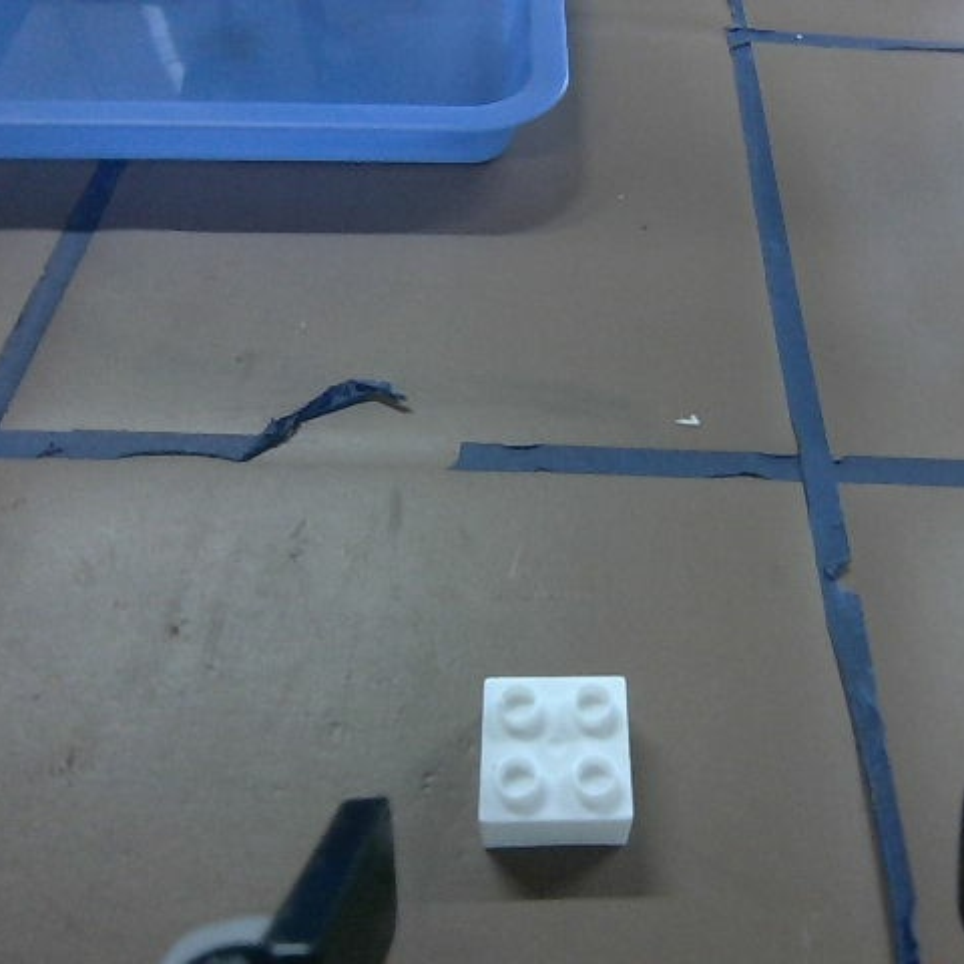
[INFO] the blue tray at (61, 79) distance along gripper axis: 22.7 cm.
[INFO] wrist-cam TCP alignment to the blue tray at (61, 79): Left by 22.6 cm and up by 19.2 cm.
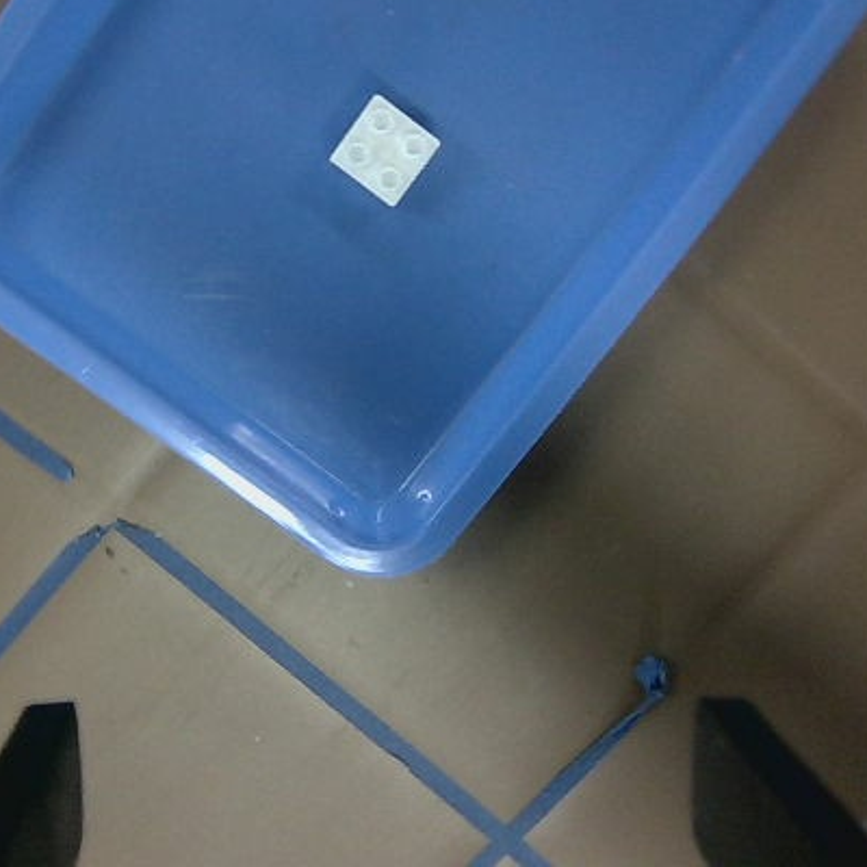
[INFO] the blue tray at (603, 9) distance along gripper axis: 27.0 cm.
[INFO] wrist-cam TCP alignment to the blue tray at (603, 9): Right by 10.4 cm and up by 16.7 cm.
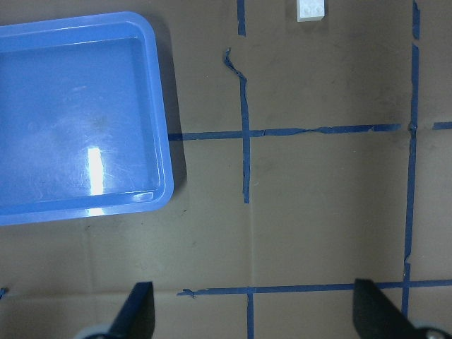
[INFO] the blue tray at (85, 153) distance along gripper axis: 32.3 cm.
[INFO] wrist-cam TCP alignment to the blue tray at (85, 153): Left by 21.9 cm and up by 4.5 cm.
